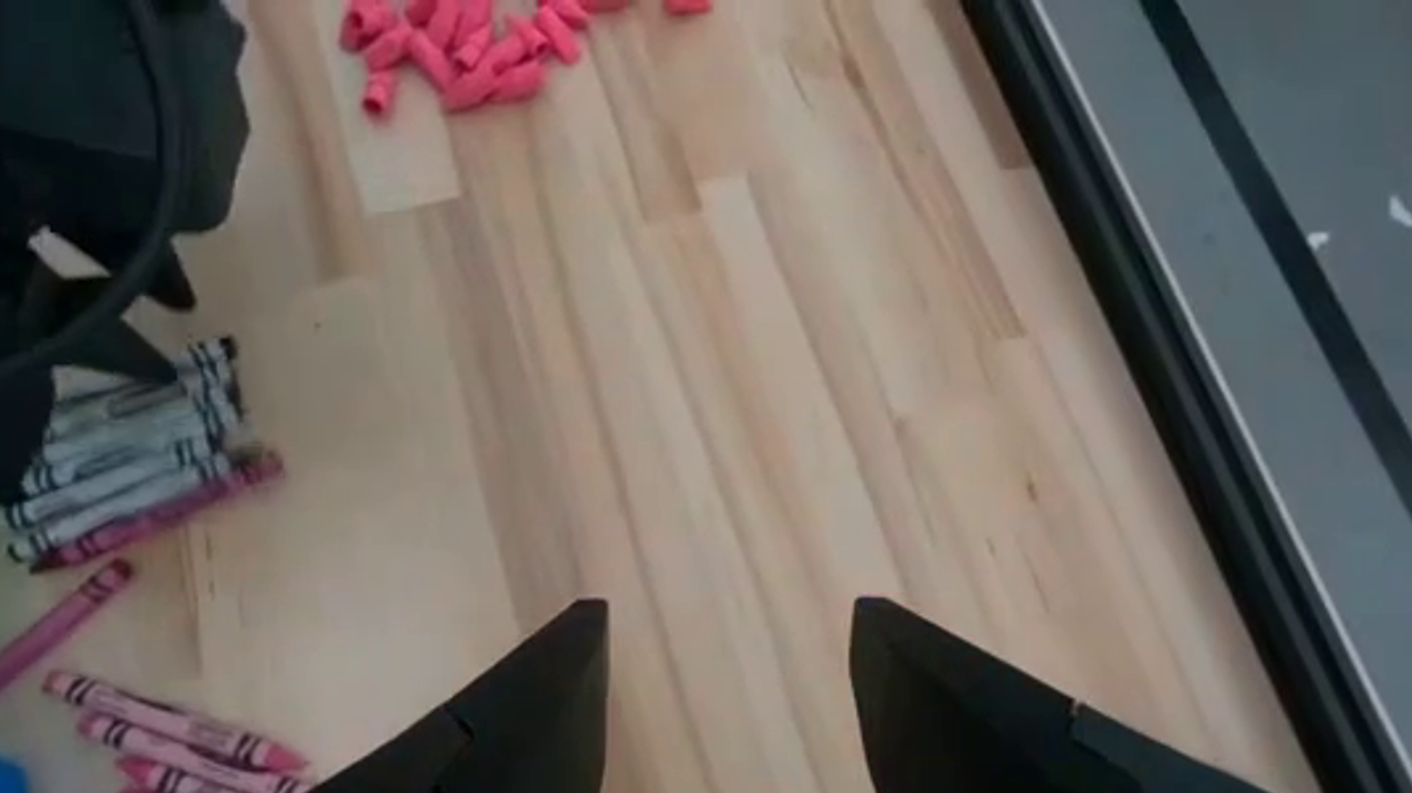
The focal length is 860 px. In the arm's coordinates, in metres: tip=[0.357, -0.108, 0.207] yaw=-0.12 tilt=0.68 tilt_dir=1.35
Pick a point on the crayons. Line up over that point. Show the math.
Crayons: at (120, 453)
Where the gripper would land: (638, 712)
Gap right in the image ≈ -0.192 m
Gap up in the image ≈ 0.089 m
Image right, in the arm's axes = (cos(yaw), sin(yaw)) = (cos(-0.12), sin(-0.12)) = (0.993, -0.120)
Image up, in the arm's axes = (-sin(yaw), cos(yaw)) = (0.120, 0.993)
Move = gap right × image right + gap up × image up = -0.192 × (0.993, -0.120) + 0.089 × (0.120, 0.993) = (-0.180, 0.111) m
Target = tip + move = (0.357, -0.108) + (-0.180, 0.111) = (0.177, 0.003) m
Length of the move = √((-0.180)² + 0.111²) = 0.211 m
Lined up to begin with (within 0.02 m)? 0.211 ≥ 0.02, so no
